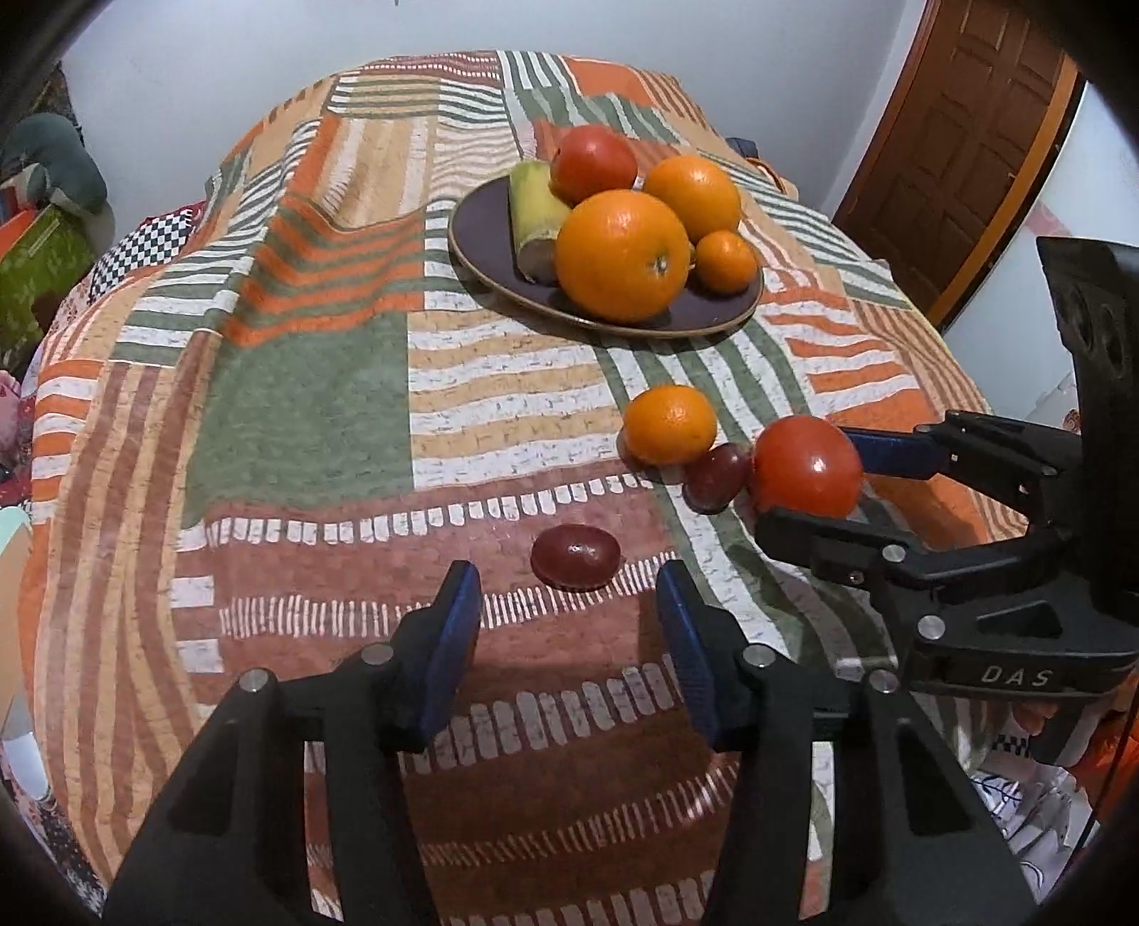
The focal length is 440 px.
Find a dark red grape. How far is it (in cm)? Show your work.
Pixel: (575, 558)
Opposite edges: (530, 555), (622, 561)
Span in the image = √((622 - 530)² + (561 - 555)²) = 92 px
True span ≈ 2.9 cm
Distance from the camera = focal length · true span / span in the image = 440 · 2.9 / 92 = 13.9 cm
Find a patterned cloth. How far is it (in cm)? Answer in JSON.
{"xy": [307, 399], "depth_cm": 16.3}
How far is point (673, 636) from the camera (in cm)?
9.9
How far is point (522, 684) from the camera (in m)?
0.113
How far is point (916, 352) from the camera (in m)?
0.261
